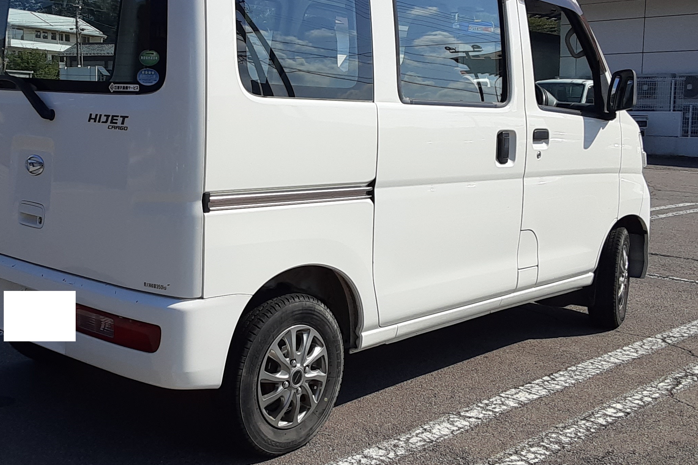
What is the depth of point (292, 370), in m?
2.710
